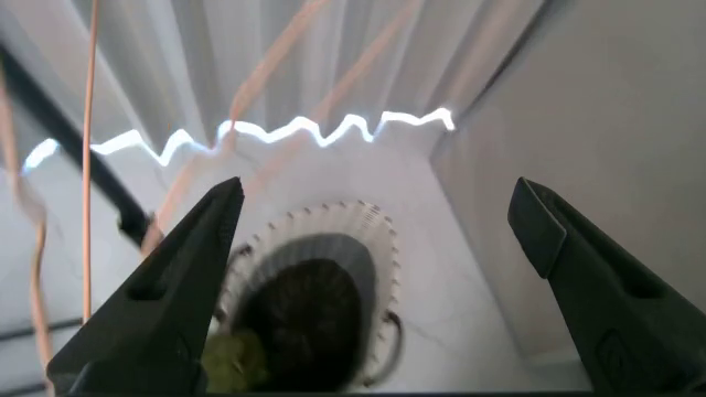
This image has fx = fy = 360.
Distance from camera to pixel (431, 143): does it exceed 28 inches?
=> Yes.
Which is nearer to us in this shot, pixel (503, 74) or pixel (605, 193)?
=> Pixel (605, 193).
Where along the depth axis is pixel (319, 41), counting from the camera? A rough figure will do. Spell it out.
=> Forty inches.
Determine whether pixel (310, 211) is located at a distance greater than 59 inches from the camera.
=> No.
